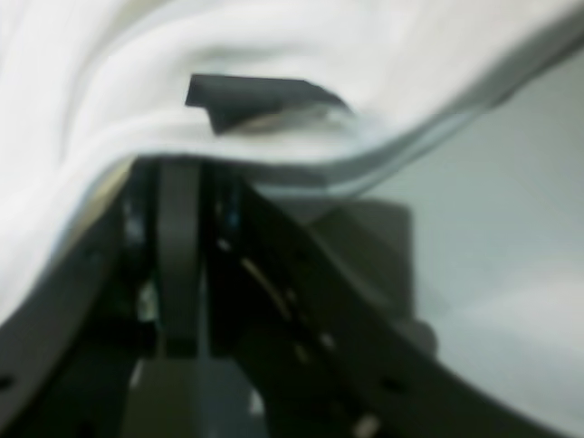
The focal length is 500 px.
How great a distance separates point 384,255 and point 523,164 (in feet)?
0.122

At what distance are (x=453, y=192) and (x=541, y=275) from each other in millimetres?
26

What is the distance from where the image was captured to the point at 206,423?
0.451ft

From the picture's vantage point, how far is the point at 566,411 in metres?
0.117

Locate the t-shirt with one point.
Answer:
[24,109]

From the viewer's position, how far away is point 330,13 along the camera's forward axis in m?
0.127

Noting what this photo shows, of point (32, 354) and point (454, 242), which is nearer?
point (32, 354)

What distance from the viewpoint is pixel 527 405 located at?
0.390 feet

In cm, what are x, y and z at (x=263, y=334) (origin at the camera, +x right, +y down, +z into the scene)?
(-0.5, 1.9, 8.2)

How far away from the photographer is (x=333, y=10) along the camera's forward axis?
0.417 feet

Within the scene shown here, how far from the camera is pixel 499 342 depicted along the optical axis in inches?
4.76

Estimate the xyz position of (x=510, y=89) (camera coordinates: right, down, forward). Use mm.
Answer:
(48, -29, 118)

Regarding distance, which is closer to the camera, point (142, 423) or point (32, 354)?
point (32, 354)

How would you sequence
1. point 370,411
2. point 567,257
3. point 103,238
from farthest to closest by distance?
point 567,257 → point 103,238 → point 370,411

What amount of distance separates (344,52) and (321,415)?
91mm

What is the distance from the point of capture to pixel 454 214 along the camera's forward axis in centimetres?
12.4

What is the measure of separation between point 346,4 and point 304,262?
7.7cm

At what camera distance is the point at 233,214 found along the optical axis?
0.302 ft
